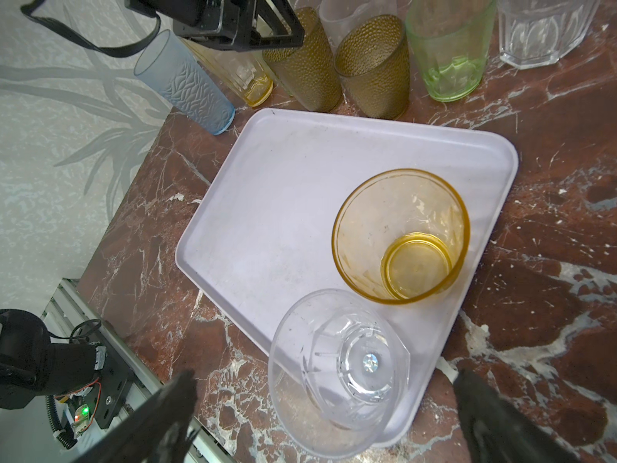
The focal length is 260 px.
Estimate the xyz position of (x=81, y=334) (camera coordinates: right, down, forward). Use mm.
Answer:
(-379, 162, 461)

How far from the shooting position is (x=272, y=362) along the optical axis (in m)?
0.174

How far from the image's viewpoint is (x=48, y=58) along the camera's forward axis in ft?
1.851

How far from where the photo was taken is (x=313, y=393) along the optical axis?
0.190m

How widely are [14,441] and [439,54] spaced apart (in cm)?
84.0

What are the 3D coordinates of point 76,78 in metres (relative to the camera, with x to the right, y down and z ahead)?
(-0.502, -0.310, 0.599)

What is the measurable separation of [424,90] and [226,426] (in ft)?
1.358

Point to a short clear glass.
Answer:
(338, 373)

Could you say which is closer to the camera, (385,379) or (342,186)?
(385,379)

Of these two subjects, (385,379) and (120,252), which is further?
(120,252)

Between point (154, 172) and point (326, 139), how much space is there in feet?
1.421

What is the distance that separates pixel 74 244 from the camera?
2.107 feet

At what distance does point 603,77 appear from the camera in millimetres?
209

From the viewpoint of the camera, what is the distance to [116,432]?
0.233 ft

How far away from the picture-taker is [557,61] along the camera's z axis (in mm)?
233

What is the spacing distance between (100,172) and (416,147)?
722 mm

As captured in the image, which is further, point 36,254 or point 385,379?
point 36,254

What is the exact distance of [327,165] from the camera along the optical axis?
1.092 ft
